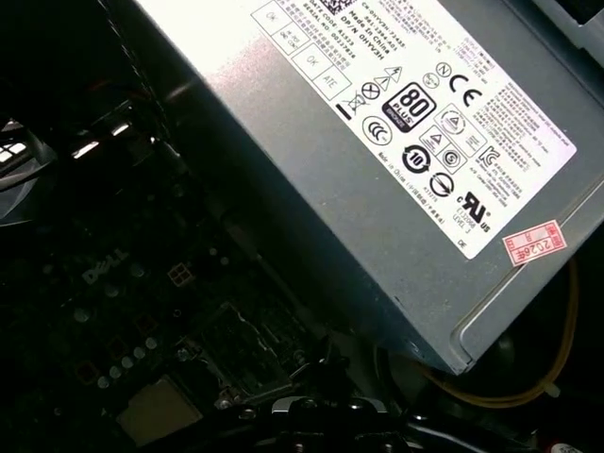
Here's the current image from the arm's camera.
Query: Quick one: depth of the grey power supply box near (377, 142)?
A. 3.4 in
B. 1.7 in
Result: A. 3.4 in
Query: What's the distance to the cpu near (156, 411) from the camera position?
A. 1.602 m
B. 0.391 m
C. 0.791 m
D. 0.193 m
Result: D. 0.193 m
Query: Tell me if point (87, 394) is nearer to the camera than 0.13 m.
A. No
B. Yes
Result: A. No
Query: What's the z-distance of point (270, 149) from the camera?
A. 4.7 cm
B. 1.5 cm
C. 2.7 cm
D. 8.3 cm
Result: D. 8.3 cm
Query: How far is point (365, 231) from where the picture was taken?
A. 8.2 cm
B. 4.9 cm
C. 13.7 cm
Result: A. 8.2 cm
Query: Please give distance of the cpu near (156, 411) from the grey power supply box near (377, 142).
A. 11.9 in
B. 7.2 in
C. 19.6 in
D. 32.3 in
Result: B. 7.2 in
